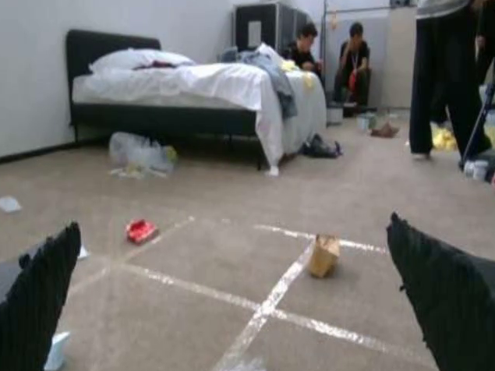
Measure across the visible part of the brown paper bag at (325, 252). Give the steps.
Actual span: about 15.2 cm
Edges: (319, 278), (330, 235)
Apparent span = sqrt((330 - 319)^2 + (278 - 235)^2) = 44 px
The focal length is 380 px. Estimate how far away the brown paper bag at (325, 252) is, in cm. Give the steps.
Depth = focal length * actual span / apparent span = 380 * 15.2 / 44 = 131.3 cm
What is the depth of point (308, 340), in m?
1.01
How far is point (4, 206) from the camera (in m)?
2.06
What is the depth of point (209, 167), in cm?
287.4
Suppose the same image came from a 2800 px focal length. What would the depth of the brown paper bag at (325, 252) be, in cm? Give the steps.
Depth = focal length * actual span / apparent span = 2800 * 15.2 / 44 = 967.3 cm
